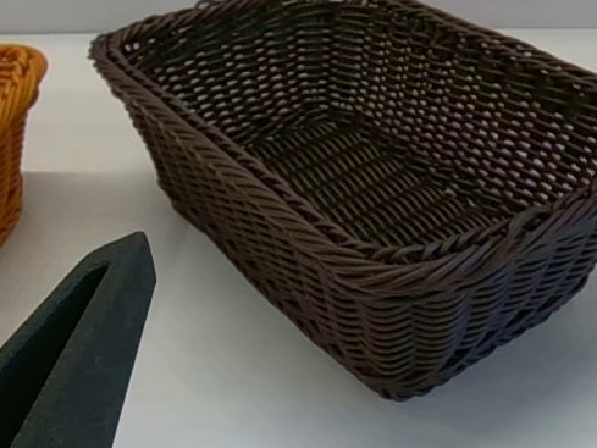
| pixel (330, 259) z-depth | 12.2 inches |
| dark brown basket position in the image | (391, 173) |
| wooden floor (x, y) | not in frame |
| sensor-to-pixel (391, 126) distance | 20.7 inches |
